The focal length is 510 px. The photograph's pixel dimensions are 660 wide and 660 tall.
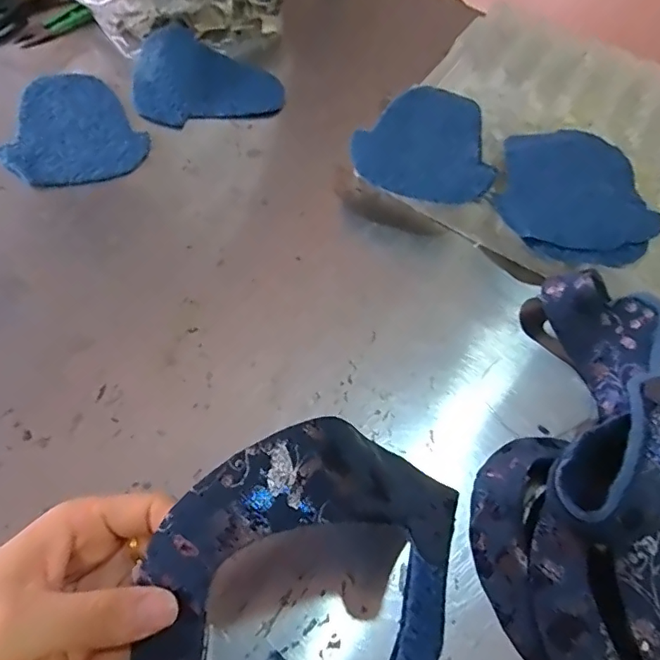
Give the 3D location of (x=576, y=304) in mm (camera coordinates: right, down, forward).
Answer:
(191, -20, 400)

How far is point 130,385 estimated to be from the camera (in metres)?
0.370

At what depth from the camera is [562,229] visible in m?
0.443

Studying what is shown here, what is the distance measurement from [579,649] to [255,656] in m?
0.181

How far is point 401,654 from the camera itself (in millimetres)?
294

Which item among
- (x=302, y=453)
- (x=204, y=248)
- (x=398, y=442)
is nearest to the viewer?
(x=302, y=453)

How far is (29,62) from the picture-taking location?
558 millimetres

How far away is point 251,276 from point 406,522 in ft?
0.825

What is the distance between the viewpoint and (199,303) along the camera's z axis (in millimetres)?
412

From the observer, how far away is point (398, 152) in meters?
0.471

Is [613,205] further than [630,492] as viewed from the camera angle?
Yes

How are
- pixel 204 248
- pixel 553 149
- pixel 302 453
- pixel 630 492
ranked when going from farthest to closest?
pixel 553 149
pixel 204 248
pixel 630 492
pixel 302 453

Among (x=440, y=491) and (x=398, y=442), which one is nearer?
(x=440, y=491)

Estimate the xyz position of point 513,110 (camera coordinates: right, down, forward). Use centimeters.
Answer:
(20.6, -24.6, 57.6)

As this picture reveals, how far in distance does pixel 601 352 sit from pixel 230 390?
0.933 feet

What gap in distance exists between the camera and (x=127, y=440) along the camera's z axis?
34.7cm

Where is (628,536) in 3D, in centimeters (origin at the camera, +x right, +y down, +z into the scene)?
(16.8, 11.6, 29.0)

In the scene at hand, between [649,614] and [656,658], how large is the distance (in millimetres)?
20

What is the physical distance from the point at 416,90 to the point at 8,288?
42.2 centimetres

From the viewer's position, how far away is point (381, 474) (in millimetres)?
260

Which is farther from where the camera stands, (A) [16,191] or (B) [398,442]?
(A) [16,191]

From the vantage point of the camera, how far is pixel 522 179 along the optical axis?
1.549ft

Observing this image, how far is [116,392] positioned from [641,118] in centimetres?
60.8
